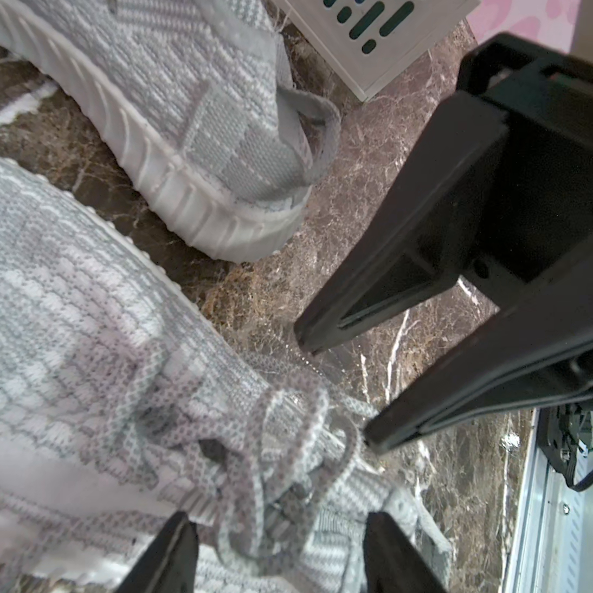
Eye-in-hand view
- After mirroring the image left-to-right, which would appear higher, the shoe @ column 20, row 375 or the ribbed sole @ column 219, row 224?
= the ribbed sole
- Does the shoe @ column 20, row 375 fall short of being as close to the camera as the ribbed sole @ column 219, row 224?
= no
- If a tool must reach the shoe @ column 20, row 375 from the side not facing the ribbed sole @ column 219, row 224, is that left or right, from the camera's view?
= left
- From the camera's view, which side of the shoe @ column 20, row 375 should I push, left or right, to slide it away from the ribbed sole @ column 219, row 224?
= right
